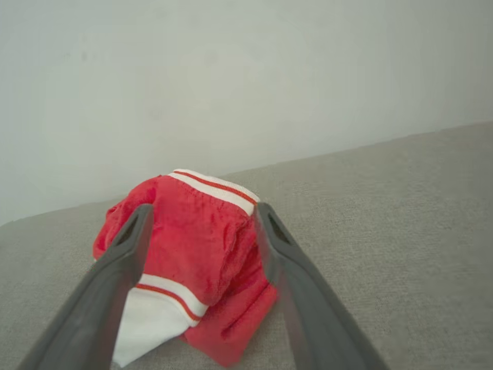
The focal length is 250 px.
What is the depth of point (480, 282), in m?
0.166
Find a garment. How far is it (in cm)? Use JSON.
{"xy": [202, 297], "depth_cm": 15.3}
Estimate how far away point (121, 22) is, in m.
0.470
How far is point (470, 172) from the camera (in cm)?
25.3
